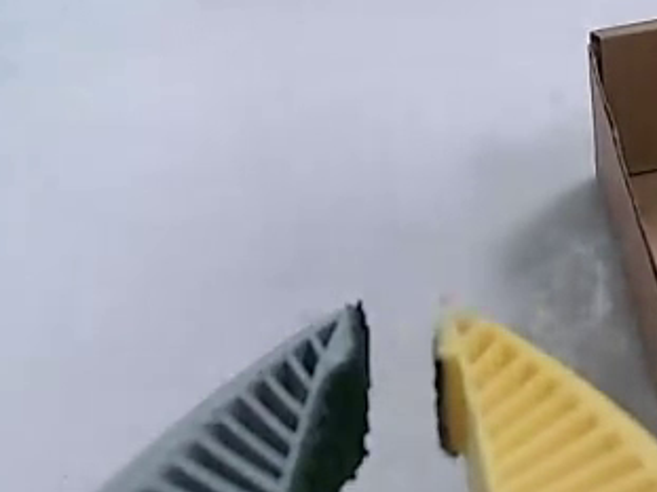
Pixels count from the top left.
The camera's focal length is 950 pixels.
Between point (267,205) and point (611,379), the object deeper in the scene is point (267,205).
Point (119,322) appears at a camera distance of 36 cm.
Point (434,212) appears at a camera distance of 36 cm.
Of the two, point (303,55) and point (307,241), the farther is point (303,55).
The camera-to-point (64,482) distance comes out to 32 cm.
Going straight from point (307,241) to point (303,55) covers 12 cm.
